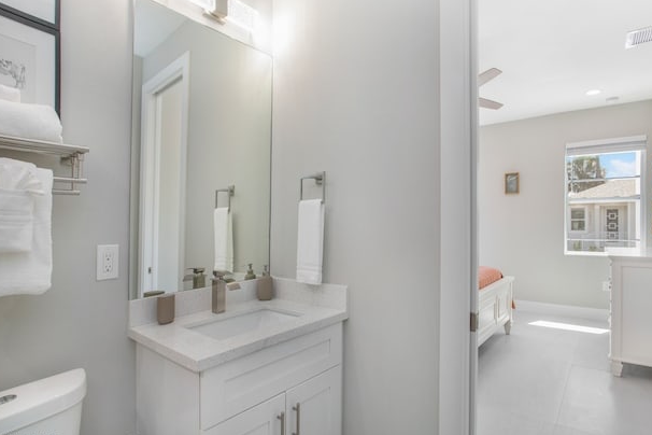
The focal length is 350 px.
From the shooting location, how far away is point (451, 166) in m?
1.27

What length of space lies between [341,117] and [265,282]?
0.90 metres

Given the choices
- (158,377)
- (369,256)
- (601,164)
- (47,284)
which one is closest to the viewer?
(47,284)

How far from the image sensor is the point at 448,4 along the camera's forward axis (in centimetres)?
129

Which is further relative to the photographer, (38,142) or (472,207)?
(472,207)

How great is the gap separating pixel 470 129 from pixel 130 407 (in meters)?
1.63

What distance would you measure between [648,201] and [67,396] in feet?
18.1

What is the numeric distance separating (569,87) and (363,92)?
10.9 feet

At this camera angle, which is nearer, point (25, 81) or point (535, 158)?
point (25, 81)

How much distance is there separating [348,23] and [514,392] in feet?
8.69

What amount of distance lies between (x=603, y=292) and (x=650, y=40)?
2989 mm

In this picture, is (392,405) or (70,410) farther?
(392,405)

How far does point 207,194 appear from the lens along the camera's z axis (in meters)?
1.64

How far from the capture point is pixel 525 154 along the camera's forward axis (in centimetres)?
476

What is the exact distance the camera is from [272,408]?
4.04ft

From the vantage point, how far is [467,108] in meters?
1.25

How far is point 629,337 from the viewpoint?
269 centimetres

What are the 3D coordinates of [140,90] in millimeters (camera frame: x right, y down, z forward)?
(-724, -494, 1371)

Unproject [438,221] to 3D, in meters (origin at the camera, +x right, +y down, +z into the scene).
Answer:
(0.43, 0.01, 1.31)

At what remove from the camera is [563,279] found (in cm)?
449

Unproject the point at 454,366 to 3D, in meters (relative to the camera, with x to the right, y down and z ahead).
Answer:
(0.47, 0.54, 1.26)

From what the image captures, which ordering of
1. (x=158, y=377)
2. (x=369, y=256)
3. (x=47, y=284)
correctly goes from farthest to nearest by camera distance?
1. (x=369, y=256)
2. (x=158, y=377)
3. (x=47, y=284)

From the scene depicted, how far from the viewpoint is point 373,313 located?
58.7 inches
